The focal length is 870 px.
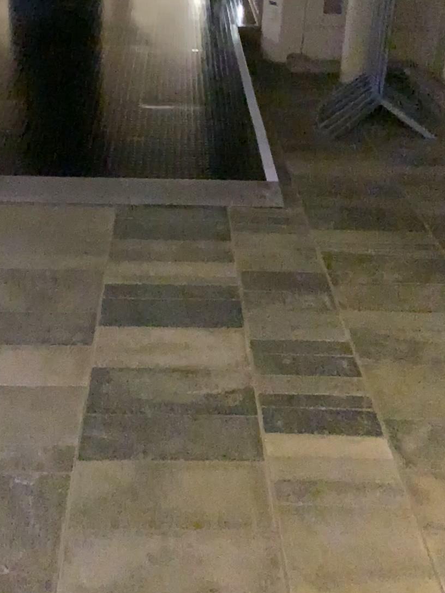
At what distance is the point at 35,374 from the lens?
2.38m

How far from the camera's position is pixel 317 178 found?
3.88 meters

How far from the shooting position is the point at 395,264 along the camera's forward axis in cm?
309

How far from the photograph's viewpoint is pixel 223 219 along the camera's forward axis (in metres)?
3.39

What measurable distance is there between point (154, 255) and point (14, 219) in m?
0.62

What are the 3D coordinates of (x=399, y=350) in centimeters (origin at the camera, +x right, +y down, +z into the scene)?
(51, 15, 258)

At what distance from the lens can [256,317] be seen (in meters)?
2.71

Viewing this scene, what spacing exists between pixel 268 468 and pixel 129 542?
399 millimetres

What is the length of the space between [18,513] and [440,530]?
0.91m

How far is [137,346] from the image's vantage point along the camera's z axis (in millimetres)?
2536

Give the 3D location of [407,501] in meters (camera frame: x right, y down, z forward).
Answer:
(0.41, 0.46, 2.00)

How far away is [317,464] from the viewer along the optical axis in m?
2.10

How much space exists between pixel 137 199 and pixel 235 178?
49 centimetres

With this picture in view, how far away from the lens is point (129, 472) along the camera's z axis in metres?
2.04

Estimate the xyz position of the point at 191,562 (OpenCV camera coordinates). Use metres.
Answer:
(-0.07, 0.54, 1.80)

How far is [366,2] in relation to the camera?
15.3 feet
